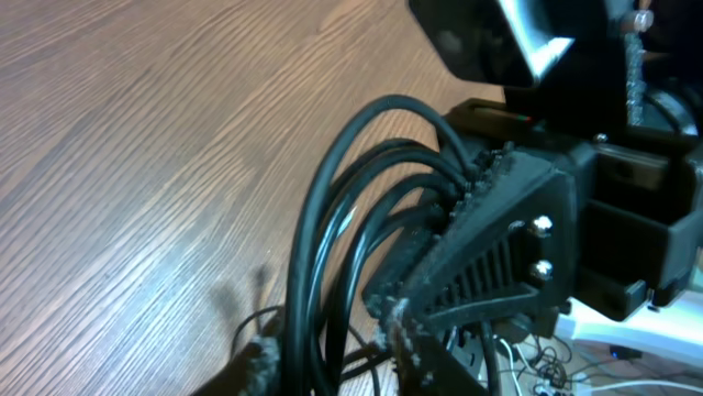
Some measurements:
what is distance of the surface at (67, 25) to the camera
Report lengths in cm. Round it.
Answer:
44 cm.
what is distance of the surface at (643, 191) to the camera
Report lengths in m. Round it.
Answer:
0.11 m.
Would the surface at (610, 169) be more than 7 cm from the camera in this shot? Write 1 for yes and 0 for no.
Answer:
1
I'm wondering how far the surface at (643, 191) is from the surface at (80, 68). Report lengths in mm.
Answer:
543 mm.
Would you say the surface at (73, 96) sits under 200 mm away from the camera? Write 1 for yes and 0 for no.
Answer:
0
